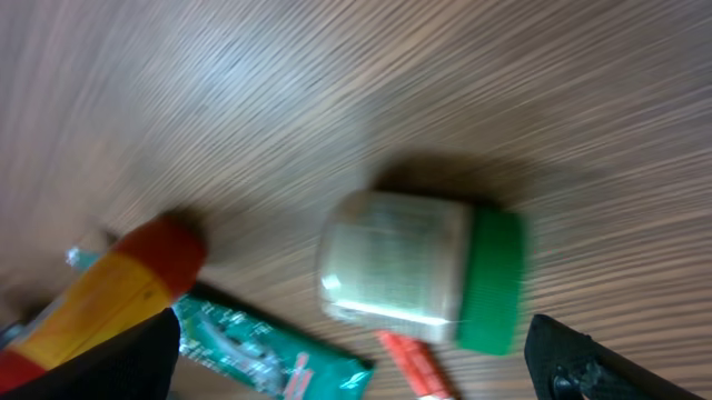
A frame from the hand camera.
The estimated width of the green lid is 2.3 cm.
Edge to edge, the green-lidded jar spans 8.7 cm.
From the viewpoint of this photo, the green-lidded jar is 15.4 cm away.
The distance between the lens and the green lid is 15.0 cm.
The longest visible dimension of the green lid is 6.3 cm.
